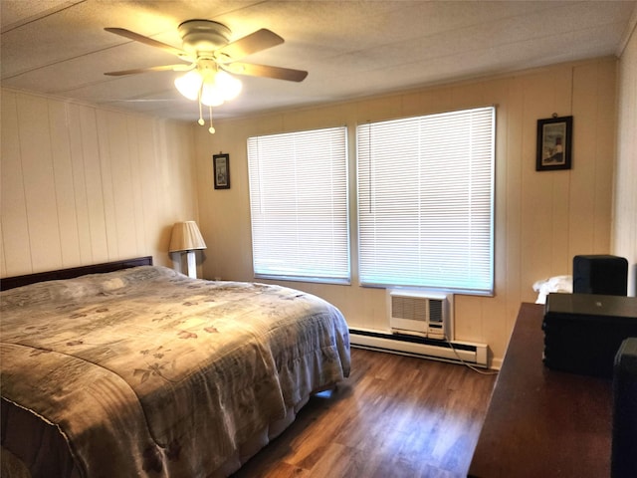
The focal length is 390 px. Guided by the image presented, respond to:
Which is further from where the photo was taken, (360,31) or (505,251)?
(505,251)

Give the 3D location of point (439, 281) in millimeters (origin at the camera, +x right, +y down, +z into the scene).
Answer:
(1034, 362, 3324)

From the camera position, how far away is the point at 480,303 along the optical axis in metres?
3.19

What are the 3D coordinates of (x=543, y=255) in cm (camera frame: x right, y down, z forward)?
(170, 12, 293)

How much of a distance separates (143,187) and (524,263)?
3.51 metres

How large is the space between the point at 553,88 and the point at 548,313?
7.35 feet

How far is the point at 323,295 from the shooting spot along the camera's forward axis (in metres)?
3.88

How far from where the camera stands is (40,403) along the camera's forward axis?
137 centimetres

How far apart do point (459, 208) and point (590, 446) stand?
246 cm

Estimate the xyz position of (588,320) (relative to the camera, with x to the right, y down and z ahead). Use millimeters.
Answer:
(832, 250, 1197)

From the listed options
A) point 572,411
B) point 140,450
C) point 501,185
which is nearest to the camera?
point 572,411

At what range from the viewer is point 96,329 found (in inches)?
80.4

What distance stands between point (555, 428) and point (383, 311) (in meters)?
2.64

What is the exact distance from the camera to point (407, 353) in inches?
135

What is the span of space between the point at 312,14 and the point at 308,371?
200 cm

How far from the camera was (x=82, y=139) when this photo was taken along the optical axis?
333 centimetres

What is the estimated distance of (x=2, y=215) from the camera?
2.82m

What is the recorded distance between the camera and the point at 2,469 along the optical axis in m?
1.33

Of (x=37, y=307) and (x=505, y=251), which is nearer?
(x=37, y=307)

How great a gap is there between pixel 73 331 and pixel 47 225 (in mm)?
1519

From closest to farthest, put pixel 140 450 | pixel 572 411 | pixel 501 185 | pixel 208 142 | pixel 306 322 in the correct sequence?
pixel 572 411 → pixel 140 450 → pixel 306 322 → pixel 501 185 → pixel 208 142

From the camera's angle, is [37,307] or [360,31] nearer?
[360,31]

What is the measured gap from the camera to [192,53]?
2006 mm
